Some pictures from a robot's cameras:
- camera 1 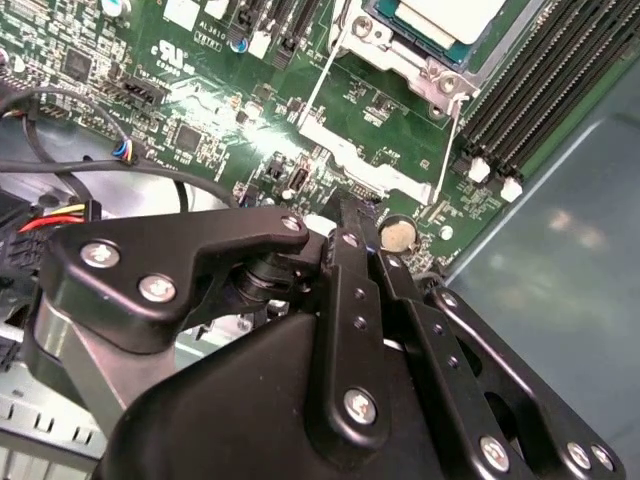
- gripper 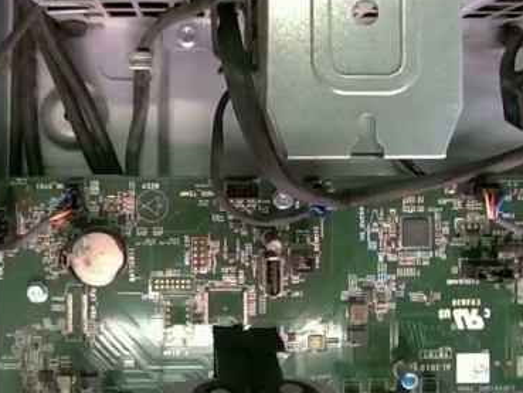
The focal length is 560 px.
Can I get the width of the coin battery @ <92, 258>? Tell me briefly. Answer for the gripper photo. Just about 2.1cm.
